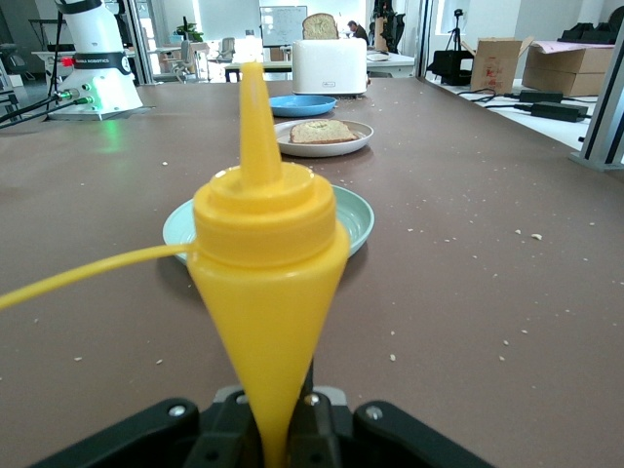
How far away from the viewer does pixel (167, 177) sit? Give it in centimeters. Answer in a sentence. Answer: Pixel (167, 177) appears at a camera distance of 55.2 centimeters.
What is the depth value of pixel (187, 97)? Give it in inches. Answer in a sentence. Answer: Pixel (187, 97) has a depth from the camera of 48.9 inches.
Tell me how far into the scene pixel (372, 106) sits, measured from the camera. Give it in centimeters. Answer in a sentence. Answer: The estimated depth of pixel (372, 106) from the camera is 102.3 centimeters.
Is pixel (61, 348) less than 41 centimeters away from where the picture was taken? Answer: Yes.
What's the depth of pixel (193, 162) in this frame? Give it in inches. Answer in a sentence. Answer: Seen from the camera, pixel (193, 162) lies at a depth of 24.1 inches.
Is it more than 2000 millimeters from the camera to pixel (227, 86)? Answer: No.
